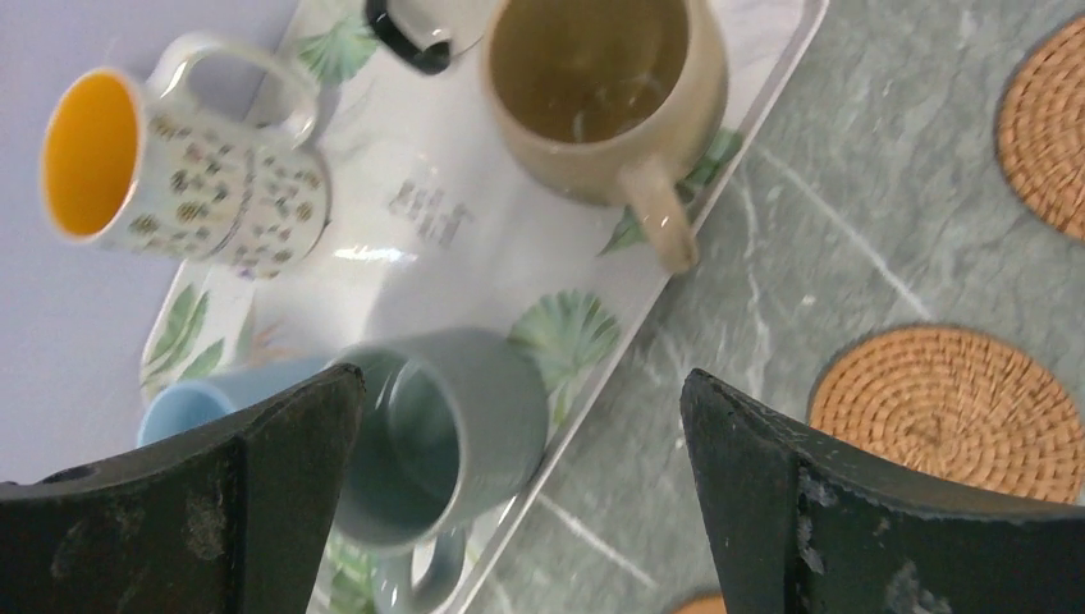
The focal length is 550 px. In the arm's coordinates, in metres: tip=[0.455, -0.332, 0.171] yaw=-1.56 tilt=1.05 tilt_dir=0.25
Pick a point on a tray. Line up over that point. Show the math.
Tray: pixel (453, 248)
Spot straight below the gripper: (637, 375)
Offset right in the image ≈ -0.105 m
Offset up in the image ≈ 0.073 m
Image right, in the arm's axes = (cos(yaw), sin(yaw)) = (cos(-1.56), sin(-1.56)) = (0.011, -1.000)
Image up, in the arm's axes = (-sin(yaw), cos(yaw)) = (1.000, 0.011)
Move = offset right · image right + offset up · image up = -0.105 · (0.011, -1.000) + 0.073 · (1.000, 0.011) = (0.072, 0.106) m
Goal = tip + move = (0.455, -0.332) + (0.072, 0.106) = (0.527, -0.226) m
Distance to move = √(0.072² + 0.106²) = 0.128 m
Lined up already (within 0.02 m)? 0.128 ≥ 0.02, so no
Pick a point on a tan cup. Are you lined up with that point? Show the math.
Tan cup: pixel (604, 69)
Spot straight below the gripper: (637, 375)
Offset right in the image ≈ -0.007 m
Offset up in the image ≈ 0.152 m
Image right, in the arm's axes = (cos(yaw), sin(yaw)) = (cos(-1.56), sin(-1.56)) = (0.011, -1.000)
Image up, in the arm's axes = (-sin(yaw), cos(yaw)) = (1.000, 0.011)
Move = offset right · image right + offset up · image up = -0.007 · (0.011, -1.000) + 0.152 · (1.000, 0.011) = (0.152, 0.009) m
Goal = tip + move = (0.455, -0.332) + (0.152, 0.009) = (0.607, -0.323) m
Distance to move = √(0.152² + 0.009²) = 0.152 m
Lined up (within 0.02 m)? 0.152 ≥ 0.02, so no
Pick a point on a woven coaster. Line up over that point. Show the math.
Woven coaster: pixel (932, 397)
Spot straight below the gripper: (637, 375)
Offset right in the image ≈ 0.130 m
Offset up in the image ≈ -0.007 m
Image right, in the arm's axes = (cos(yaw), sin(yaw)) = (cos(-1.56), sin(-1.56)) = (0.011, -1.000)
Image up, in the arm's axes = (-sin(yaw), cos(yaw)) = (1.000, 0.011)
Move = offset right · image right + offset up · image up = 0.130 · (0.011, -1.000) + (-0.007) · (1.000, 0.011) = (-0.006, -0.130) m
Goal = tip + move = (0.455, -0.332) + (-0.006, -0.130) = (0.449, -0.462) m
Distance to move = √((-0.006)² + (-0.130)²) = 0.130 m
Lined up already (within 0.02 m)? 0.130 ≥ 0.02, so no
